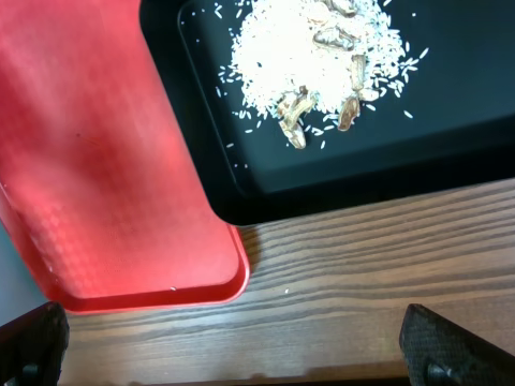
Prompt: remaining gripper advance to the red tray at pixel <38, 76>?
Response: about 28.0 centimetres

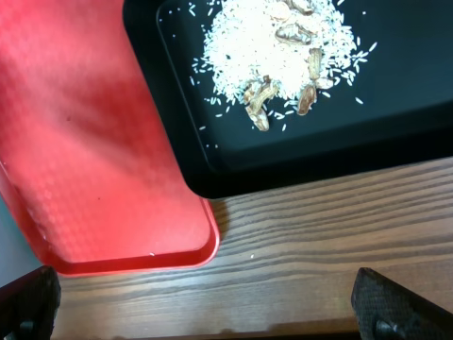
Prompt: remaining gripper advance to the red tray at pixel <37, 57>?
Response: about 27.7 centimetres

